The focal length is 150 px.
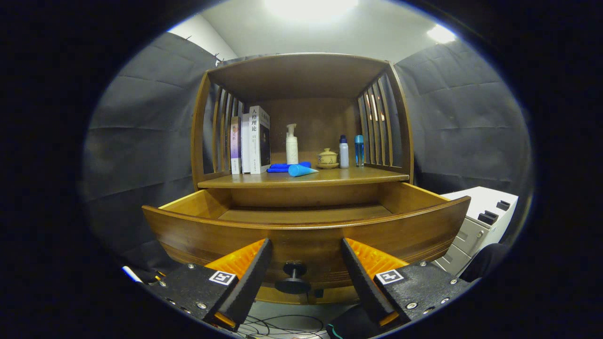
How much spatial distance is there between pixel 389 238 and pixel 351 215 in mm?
246

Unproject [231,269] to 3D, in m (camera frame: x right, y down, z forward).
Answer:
(-0.053, 0.083, 0.082)

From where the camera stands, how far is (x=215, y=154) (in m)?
0.424

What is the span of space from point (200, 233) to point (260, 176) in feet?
0.920

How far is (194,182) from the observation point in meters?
0.328

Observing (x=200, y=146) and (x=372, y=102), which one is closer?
(x=200, y=146)

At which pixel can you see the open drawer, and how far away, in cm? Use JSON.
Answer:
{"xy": [306, 235], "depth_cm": 14.3}

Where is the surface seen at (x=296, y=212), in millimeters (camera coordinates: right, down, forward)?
(-14, 144, 433)

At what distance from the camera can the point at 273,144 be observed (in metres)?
0.665

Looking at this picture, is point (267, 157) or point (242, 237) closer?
point (242, 237)

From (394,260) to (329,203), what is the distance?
0.393 metres

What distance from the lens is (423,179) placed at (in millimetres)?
888

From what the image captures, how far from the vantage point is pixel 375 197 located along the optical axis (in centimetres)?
46.0

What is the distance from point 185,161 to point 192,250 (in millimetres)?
879

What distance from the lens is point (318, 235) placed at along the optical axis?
142 mm

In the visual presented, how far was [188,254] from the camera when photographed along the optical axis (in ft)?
0.515

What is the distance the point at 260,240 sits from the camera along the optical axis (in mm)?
139

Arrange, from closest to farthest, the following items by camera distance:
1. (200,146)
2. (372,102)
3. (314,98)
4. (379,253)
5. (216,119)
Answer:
1. (379,253)
2. (200,146)
3. (216,119)
4. (372,102)
5. (314,98)
